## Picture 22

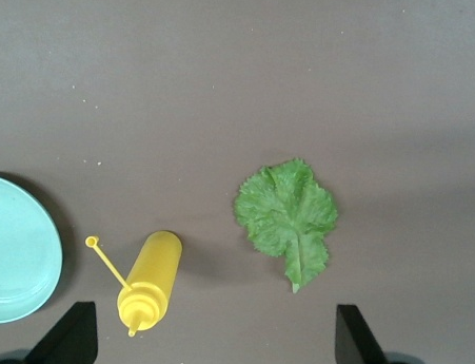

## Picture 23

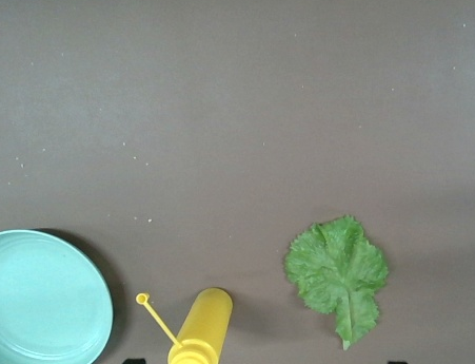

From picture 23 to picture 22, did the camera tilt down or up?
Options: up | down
down
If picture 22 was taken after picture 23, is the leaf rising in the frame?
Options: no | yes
yes
